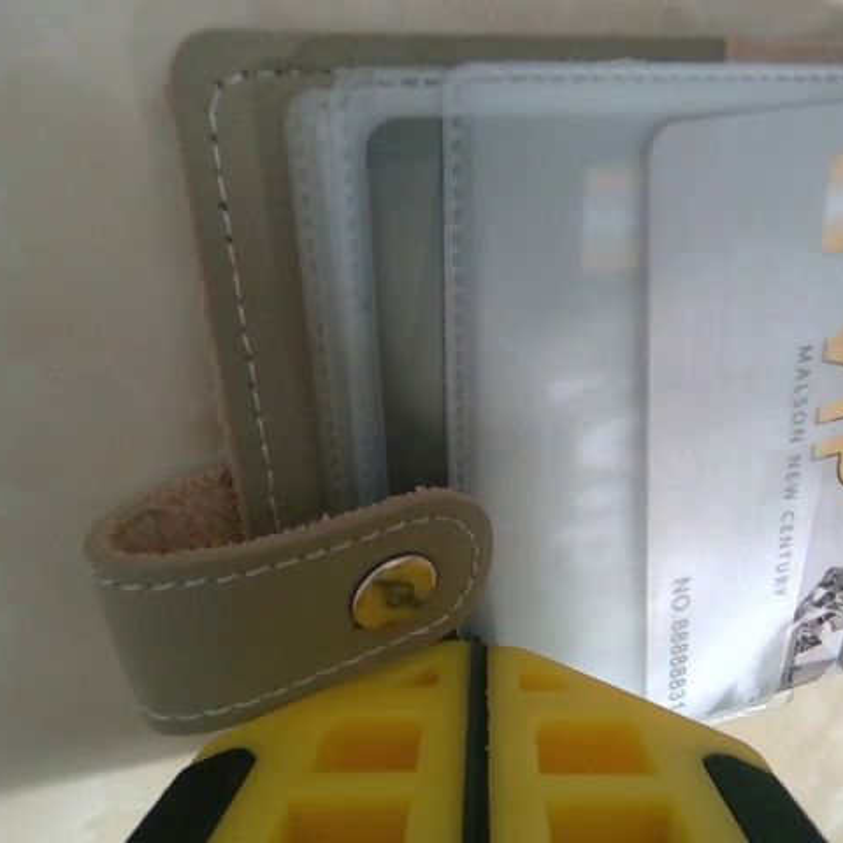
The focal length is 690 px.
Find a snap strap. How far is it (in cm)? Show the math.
Pixel: (273, 589)
Edges: (110, 627), (474, 598)
Apparent size = √((474 - 110)² + (627 - 598)²) = 365 px
True size ≈ 3.8 cm
Depth = focal length × true size / apparent size = 690 × 3.8 / 365 = 7.2 cm
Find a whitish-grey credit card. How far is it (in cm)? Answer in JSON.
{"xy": [801, 352], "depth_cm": 8.9}
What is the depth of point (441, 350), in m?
0.075
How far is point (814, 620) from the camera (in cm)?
11.4
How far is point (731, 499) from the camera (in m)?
0.095
